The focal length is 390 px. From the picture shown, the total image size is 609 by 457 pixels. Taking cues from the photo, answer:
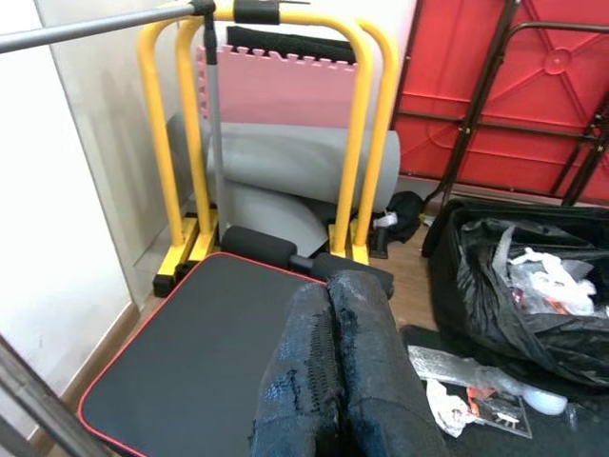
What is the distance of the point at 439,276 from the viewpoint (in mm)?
1043

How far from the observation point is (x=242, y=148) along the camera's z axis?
1.01 m

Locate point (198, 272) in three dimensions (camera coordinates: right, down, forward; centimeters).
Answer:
(-16.4, 7.0, 55.9)

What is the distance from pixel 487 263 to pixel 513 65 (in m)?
0.59

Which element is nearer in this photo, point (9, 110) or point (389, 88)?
point (9, 110)

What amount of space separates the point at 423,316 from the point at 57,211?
2.998 feet

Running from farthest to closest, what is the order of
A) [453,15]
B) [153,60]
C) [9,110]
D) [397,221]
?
[397,221] → [453,15] → [153,60] → [9,110]

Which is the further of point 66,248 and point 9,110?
point 66,248

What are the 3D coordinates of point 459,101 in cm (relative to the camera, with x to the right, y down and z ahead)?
(44.4, -36.9, 114.6)

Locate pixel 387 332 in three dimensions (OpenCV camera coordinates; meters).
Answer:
(0.014, 0.020, 0.071)

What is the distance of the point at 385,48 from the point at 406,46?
0.825 feet

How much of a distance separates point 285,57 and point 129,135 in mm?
508

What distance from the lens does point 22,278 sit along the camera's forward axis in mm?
648

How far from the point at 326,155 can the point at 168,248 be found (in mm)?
591

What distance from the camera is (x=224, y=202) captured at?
37.17 inches

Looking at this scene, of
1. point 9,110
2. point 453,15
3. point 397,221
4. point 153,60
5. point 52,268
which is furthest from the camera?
point 397,221

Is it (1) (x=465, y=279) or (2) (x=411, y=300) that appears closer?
(1) (x=465, y=279)

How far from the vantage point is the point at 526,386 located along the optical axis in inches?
34.64

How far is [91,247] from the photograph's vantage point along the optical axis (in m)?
0.81

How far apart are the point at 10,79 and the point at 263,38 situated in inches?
28.51

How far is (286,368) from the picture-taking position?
0.07m

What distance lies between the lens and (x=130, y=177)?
1037 millimetres

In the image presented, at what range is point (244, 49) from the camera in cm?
111.1
